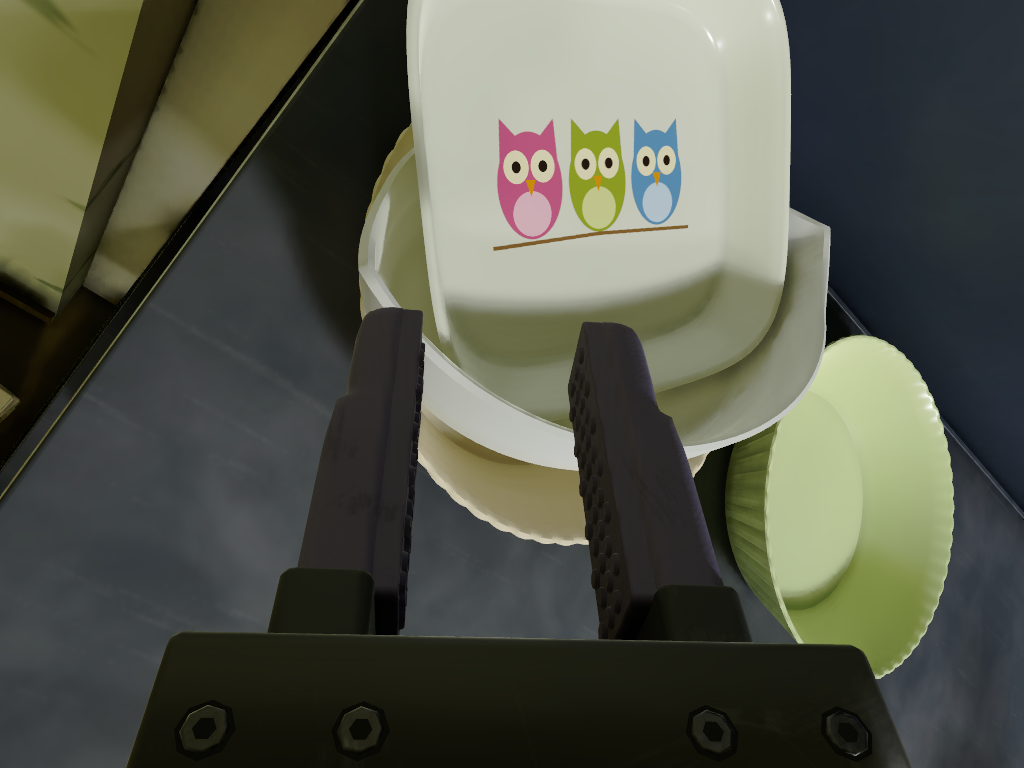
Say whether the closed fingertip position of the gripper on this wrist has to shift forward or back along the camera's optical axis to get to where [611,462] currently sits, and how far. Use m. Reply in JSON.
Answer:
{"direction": "back", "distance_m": 0.028}

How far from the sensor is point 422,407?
9.86 inches

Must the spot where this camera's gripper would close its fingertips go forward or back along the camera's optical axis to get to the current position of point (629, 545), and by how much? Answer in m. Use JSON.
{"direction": "back", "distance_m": 0.039}

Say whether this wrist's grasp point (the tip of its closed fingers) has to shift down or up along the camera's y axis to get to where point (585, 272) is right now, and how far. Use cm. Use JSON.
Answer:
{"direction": "up", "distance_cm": 3.1}

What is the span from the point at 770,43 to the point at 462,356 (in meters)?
0.16

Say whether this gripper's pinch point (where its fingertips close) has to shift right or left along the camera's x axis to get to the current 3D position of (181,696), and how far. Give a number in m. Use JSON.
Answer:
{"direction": "left", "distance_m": 0.026}

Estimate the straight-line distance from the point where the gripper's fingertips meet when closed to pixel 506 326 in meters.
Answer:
0.09

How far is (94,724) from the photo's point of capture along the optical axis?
195 millimetres

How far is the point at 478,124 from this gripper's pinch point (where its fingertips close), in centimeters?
10.0

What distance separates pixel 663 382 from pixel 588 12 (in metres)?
0.12

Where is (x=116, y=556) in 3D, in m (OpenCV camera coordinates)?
(-0.111, 0.049, 0.200)

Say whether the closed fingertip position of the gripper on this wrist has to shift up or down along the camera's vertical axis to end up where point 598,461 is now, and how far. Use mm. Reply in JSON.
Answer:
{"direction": "down", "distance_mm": 18}

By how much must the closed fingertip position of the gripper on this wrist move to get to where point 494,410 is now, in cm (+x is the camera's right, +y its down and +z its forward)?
(-0.2, 1.3, 4.3)

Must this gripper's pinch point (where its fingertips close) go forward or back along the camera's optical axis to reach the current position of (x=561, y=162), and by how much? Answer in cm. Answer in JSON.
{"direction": "forward", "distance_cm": 9.2}

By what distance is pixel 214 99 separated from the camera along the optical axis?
0.49 m

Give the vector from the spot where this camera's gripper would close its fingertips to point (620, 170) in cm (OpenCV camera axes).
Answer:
(3.9, -6.5, 10.7)

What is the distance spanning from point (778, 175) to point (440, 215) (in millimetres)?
134

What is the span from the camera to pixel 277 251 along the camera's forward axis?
23.0 centimetres

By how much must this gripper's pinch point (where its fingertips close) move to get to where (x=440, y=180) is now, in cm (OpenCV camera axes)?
(-1.8, -5.1, 6.9)

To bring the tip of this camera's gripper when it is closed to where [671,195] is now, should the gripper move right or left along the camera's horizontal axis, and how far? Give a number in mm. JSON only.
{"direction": "right", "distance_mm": 59}
